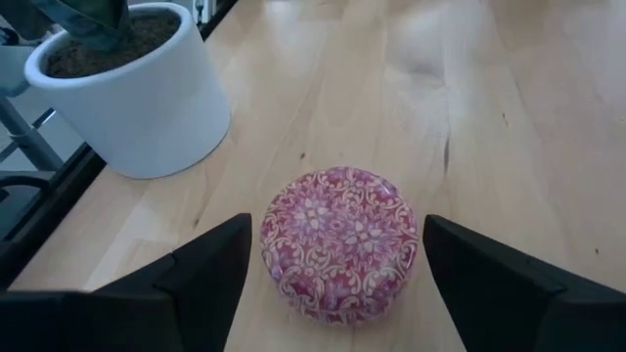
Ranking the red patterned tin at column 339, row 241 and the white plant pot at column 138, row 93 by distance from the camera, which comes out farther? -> The white plant pot, it's more distant.
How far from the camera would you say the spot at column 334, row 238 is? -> Around 4.3 in.
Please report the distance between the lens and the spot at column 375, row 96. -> Roughly 9.3 in.
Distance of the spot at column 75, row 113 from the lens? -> 6.7 in.
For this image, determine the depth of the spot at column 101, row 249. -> The camera is 7.1 in from the spot at column 101, row 249.
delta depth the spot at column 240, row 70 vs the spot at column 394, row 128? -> By about 2.8 in.
